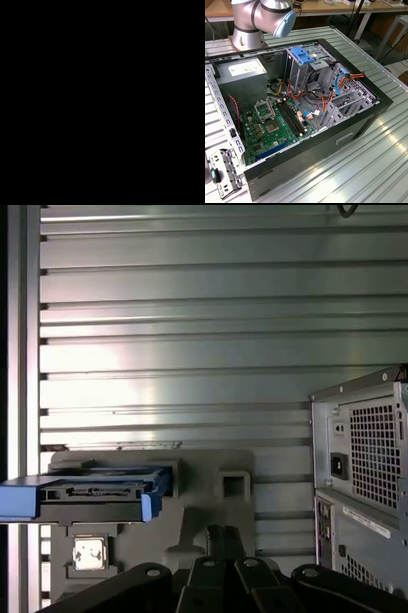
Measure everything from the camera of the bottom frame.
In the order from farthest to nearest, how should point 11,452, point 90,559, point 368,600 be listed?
point 11,452 → point 90,559 → point 368,600

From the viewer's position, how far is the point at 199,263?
1.235 ft

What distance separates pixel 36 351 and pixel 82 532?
0.20 meters

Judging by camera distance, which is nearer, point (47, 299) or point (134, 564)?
point (134, 564)

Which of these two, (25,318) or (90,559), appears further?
(25,318)

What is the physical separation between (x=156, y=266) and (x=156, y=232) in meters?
0.04

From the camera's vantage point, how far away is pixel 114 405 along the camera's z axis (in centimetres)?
36.7

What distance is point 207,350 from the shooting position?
371mm

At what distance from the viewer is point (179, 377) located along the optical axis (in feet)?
1.21

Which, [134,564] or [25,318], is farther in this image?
[25,318]

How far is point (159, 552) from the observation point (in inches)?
13.77

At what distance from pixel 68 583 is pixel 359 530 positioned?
0.934ft

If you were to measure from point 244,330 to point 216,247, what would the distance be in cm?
9.9

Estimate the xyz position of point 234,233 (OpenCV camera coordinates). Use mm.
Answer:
(34, -197, 379)

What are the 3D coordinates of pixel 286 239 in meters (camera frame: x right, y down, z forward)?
(0.092, -0.190, 0.379)

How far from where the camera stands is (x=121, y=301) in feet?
1.22

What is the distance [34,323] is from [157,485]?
0.25 meters

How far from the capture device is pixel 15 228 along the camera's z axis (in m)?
0.38

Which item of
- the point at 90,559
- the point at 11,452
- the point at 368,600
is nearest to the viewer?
the point at 368,600

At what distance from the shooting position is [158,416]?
366 millimetres

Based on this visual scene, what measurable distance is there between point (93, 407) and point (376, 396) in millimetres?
274

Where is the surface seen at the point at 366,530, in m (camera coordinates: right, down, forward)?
(0.119, 0.089, 0.245)

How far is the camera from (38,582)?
35.2 cm
